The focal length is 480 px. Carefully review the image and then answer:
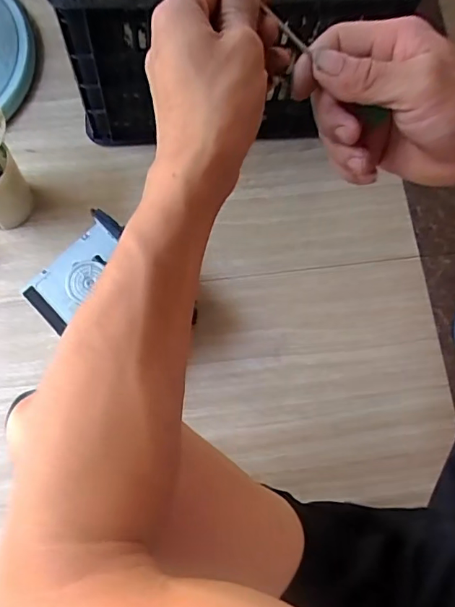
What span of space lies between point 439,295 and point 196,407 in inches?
17.69

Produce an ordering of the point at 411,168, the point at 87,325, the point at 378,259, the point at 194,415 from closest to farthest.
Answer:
the point at 87,325 → the point at 411,168 → the point at 194,415 → the point at 378,259

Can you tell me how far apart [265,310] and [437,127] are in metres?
0.538

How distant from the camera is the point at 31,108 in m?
0.900

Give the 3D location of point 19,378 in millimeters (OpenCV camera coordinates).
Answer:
(-340, 124, 754)

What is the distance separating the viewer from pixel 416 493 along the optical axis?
752 mm

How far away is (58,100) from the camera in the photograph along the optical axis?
906 mm

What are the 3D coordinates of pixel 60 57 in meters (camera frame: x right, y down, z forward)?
(-0.306, -0.437, 0.913)

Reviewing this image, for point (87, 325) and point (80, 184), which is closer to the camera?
point (87, 325)

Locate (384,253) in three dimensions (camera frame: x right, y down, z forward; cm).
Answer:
(26.4, -7.9, 87.2)

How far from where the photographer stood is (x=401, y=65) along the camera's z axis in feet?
1.008

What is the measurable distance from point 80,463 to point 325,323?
66.5cm

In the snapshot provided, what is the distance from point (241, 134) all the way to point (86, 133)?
0.667 meters

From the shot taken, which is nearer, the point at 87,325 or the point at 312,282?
the point at 87,325

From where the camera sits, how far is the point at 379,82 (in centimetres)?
30.7

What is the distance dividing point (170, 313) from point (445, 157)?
20.7cm

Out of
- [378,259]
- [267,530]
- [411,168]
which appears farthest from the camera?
[378,259]

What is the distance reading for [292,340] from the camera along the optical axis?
822 millimetres

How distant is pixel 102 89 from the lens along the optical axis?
772 millimetres

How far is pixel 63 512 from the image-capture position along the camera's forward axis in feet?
0.647

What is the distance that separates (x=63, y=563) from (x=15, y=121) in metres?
0.886

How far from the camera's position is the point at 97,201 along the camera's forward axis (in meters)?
0.840
